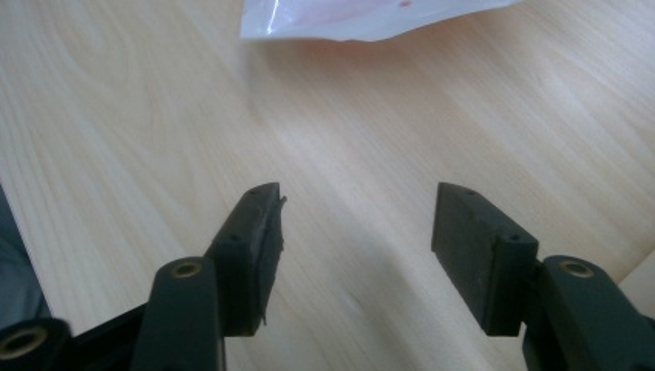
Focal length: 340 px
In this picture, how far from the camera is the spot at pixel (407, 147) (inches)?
6.0

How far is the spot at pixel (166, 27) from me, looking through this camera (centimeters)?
17.8

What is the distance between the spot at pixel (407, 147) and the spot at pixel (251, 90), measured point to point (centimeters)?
7.9

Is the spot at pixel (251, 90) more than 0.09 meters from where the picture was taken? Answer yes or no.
yes

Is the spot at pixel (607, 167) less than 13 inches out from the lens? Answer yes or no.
yes

